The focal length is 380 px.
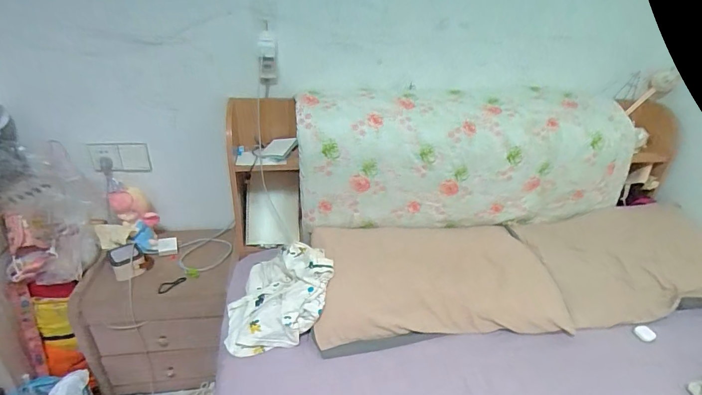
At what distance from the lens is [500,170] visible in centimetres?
116.8

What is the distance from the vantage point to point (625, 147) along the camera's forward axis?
3.997 feet

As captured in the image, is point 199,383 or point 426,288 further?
point 199,383

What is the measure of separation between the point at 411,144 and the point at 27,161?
1.049m

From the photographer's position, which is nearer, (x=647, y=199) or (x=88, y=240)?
(x=88, y=240)

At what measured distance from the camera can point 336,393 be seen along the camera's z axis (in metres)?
0.872

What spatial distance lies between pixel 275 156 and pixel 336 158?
0.182 meters

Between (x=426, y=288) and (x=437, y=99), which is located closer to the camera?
(x=426, y=288)

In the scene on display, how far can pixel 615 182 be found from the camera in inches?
50.15

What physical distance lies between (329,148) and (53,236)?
2.655 feet

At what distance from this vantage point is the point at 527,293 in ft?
3.486

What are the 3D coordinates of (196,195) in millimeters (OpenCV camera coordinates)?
(-533, -8, 1323)

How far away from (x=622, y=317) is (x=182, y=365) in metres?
1.289

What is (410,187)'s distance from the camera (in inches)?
45.50

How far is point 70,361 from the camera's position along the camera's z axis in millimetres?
1166

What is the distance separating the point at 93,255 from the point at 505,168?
1275 millimetres

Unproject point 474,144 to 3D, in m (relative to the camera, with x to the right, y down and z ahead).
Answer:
(0.366, -0.157, 1.135)

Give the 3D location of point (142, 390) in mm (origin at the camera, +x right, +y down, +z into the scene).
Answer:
(-667, 619, 1232)

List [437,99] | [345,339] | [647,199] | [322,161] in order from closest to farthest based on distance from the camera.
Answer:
[345,339] < [322,161] < [437,99] < [647,199]

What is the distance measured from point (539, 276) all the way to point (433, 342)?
1.277ft

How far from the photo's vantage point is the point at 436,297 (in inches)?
39.94

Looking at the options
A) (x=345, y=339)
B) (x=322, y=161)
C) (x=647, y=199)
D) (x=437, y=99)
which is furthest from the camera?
(x=647, y=199)

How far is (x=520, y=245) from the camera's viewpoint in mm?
1181
